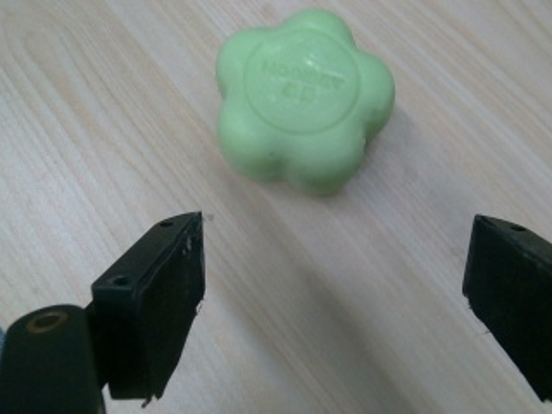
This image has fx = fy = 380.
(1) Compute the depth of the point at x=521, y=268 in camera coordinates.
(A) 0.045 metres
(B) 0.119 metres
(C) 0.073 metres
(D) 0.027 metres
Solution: (C)
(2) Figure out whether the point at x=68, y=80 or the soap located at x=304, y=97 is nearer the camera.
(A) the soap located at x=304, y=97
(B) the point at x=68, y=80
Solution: (A)
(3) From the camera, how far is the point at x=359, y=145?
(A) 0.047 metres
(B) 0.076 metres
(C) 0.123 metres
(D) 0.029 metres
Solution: (C)
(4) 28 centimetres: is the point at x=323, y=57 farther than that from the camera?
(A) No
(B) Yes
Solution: (A)
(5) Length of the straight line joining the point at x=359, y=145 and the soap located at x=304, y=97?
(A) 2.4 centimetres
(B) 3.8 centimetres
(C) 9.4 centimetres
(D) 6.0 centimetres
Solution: (A)
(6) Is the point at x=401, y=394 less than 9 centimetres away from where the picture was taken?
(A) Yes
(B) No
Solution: (B)
